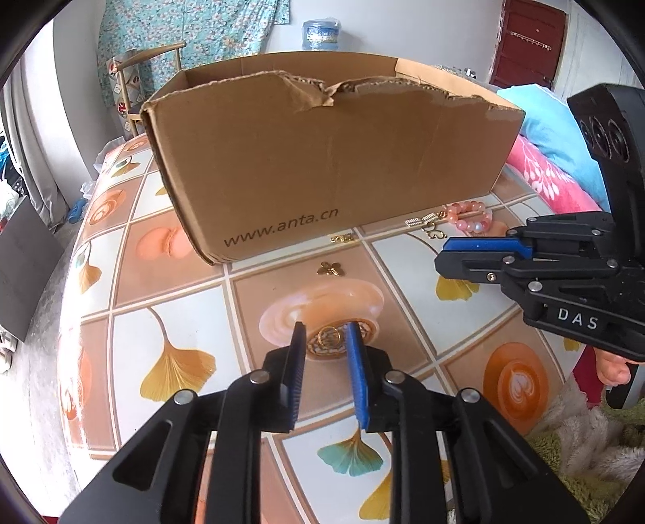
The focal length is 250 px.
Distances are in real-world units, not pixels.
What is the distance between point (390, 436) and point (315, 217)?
13.3 cm

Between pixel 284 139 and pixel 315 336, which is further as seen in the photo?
pixel 315 336

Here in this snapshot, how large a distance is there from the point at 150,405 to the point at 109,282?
106 millimetres

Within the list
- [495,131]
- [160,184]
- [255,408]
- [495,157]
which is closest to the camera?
[255,408]

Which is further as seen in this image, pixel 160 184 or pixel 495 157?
pixel 160 184

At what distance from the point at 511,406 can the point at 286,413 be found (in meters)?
0.137

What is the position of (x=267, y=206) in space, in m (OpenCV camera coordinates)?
(-0.030, -0.036, 0.132)

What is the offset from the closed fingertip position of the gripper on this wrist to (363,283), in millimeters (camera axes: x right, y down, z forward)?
(26, -27, 21)

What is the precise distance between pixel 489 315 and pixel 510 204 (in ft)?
0.561

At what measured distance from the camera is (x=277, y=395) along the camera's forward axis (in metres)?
0.073

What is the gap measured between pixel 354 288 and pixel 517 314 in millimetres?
127

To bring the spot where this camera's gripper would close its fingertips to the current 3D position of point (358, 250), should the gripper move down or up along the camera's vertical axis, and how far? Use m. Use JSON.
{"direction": "up", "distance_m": 0.049}

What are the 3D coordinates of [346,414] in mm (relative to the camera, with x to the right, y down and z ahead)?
(12, 70, 106)

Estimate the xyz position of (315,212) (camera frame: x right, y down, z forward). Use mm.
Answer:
(-4, -36, 151)

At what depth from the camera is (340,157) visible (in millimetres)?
123

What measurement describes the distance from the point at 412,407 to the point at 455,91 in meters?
0.297

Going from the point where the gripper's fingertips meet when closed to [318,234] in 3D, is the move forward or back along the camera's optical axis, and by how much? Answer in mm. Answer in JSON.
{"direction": "forward", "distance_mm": 40}

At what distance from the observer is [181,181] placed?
0.316 ft

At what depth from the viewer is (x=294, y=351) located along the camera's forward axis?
0.303ft

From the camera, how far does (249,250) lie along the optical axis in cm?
15.4

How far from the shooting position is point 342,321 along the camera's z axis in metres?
0.137

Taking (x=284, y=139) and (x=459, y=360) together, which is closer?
(x=284, y=139)

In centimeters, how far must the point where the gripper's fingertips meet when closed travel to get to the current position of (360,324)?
2.3

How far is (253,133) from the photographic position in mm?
94

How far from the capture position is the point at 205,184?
104 millimetres

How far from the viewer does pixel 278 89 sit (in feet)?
0.264

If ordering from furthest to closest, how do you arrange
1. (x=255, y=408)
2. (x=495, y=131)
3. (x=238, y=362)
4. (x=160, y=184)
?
(x=160, y=184) > (x=495, y=131) > (x=238, y=362) > (x=255, y=408)
